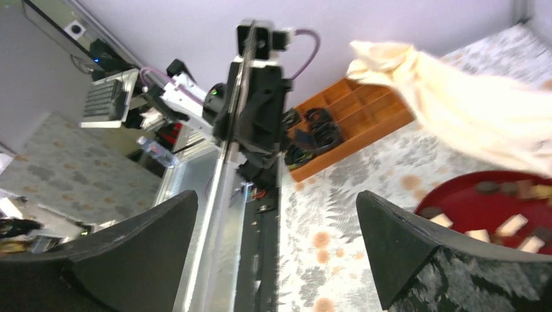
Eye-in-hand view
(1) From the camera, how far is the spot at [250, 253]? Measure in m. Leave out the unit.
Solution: 0.73
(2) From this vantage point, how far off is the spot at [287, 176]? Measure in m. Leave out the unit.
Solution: 0.83
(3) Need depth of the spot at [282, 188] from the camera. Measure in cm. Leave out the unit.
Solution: 81
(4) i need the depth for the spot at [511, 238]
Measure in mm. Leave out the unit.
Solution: 464
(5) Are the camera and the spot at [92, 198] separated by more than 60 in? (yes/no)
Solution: Yes
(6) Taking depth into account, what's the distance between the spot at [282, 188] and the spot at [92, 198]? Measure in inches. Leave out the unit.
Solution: 74
